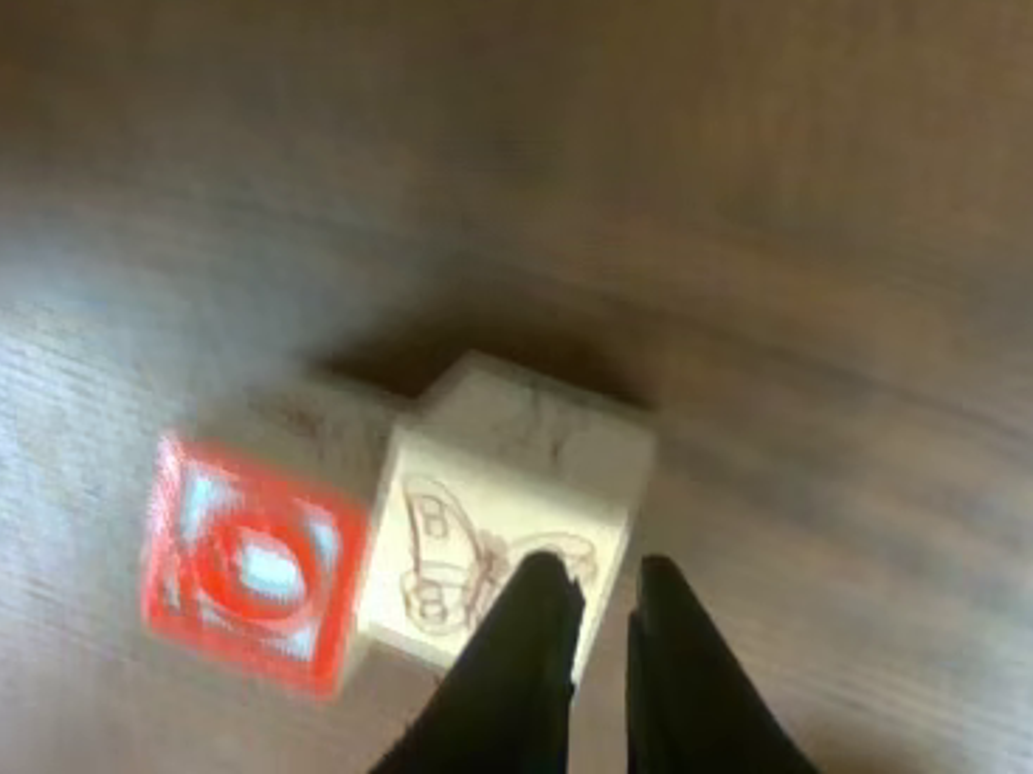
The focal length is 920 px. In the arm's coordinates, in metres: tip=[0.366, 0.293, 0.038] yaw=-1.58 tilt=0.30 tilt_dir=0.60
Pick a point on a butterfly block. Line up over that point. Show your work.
Butterfly block: at (519, 468)
Where the gripper would land: (624, 510)
Gap right in the picture ≈ -0.013 m
Gap up in the picture ≈ 0.006 m
Picture right, in the arm's axes = (cos(yaw), sin(yaw)) = (cos(-1.58), sin(-1.58)) = (-0.009, -1.000)
Picture up, in the arm's axes = (-sin(yaw), cos(yaw)) = (1.000, -0.009)
Move = gap right × picture right + gap up × picture up = -0.013 × (-0.009, -1.000) + 0.006 × (1.000, -0.009) = (0.006, 0.013) m
New position = tip + move = (0.366, 0.293) + (0.006, 0.013) = (0.372, 0.306) m
Length of the move = √(0.006² + 0.013²) = 0.014 m
Lined up already (within 0.02 m)? 0.014 < 0.02, so yes
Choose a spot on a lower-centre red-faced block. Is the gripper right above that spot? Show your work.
Lower-centre red-faced block: at (254, 536)
Where the gripper would land: (624, 510)
Gap right in the picture ≈ -0.048 m
Gap up in the picture ≈ -0.004 m
Picture right, in the arm's axes = (cos(yaw), sin(yaw)) = (cos(-1.58), sin(-1.58)) = (-0.009, -1.000)
Picture up, in the arm's axes = (-sin(yaw), cos(yaw)) = (1.000, -0.009)
Move = gap right × picture right + gap up × picture up = -0.048 × (-0.009, -1.000) + (-0.004) × (1.000, -0.009) = (-0.004, 0.048) m
New position = tip + move = (0.366, 0.293) + (-0.004, 0.048) = (0.362, 0.341) m
Length of the move = √((-0.004)² + 0.048²) = 0.048 m
Lined up (within 0.02 m)? 0.048 ≥ 0.02, so no
